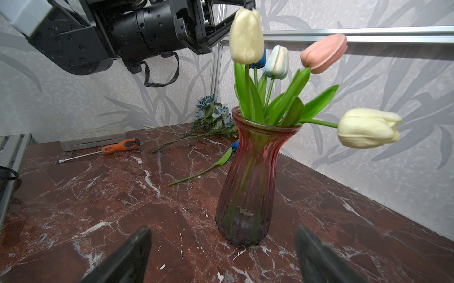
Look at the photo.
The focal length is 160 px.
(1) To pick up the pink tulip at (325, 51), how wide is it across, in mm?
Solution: About 31 mm across.
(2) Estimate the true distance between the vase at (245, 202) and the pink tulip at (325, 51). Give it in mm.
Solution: About 213 mm.
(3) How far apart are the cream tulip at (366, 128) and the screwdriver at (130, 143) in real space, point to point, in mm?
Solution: About 549 mm, straight-line.
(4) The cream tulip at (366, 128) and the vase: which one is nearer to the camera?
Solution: the cream tulip
